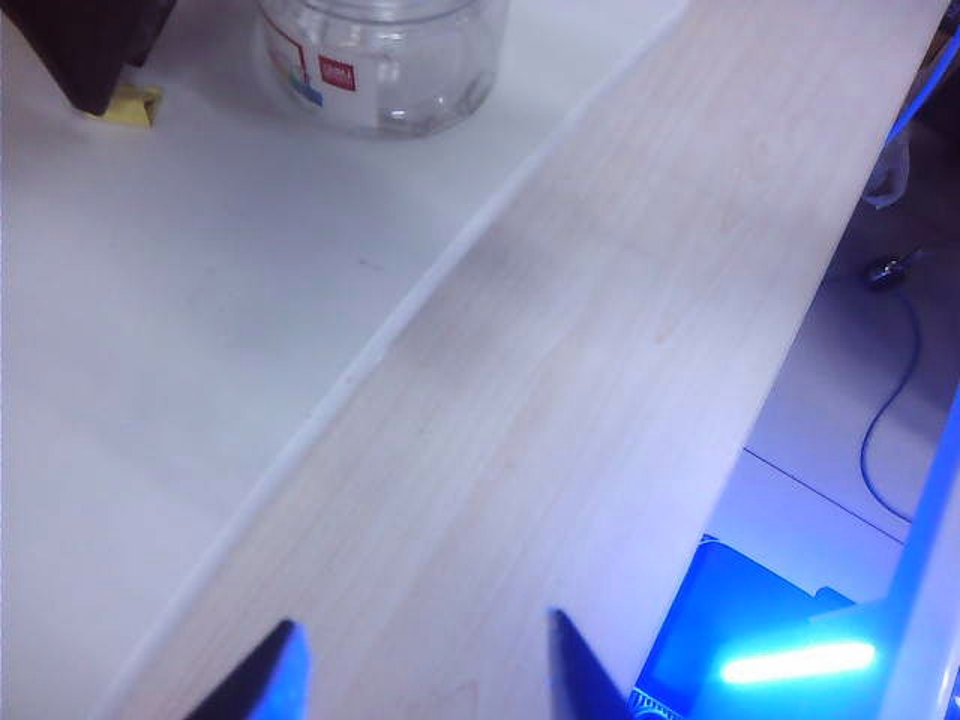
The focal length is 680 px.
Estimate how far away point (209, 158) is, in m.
0.272
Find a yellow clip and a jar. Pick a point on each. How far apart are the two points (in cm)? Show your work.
Yellow clip: pixel (135, 104), depth: about 26.8 cm
Jar: pixel (378, 66), depth: about 25.5 cm
Offset in the image plane: about 9.8 cm
Depth offset = 26.8 - 25.5 = 1.3 cm
Straight-line distance = sqrt(offset in the image plane^2 + depth offset^2) = sqrt(9.8^2 + 1.3^2) = 9.9 cm
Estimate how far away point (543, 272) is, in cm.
34.0
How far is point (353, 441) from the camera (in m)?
0.300
